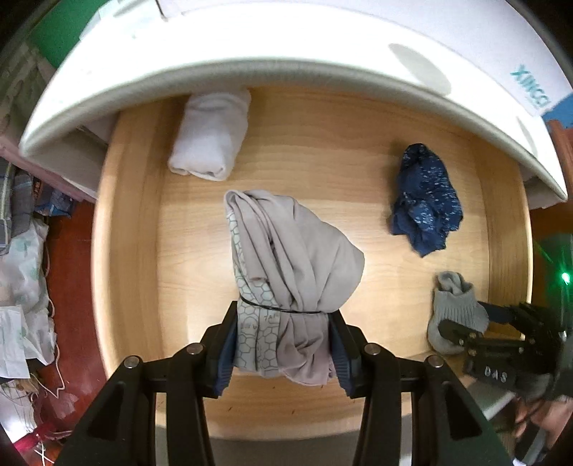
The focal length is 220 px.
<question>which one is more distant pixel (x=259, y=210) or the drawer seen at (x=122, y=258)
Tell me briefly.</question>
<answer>That would be the drawer seen at (x=122, y=258).</answer>
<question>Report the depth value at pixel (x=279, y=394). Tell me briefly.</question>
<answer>Roughly 16.5 cm.</answer>
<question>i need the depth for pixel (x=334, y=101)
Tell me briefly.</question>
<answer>About 18.4 cm.</answer>
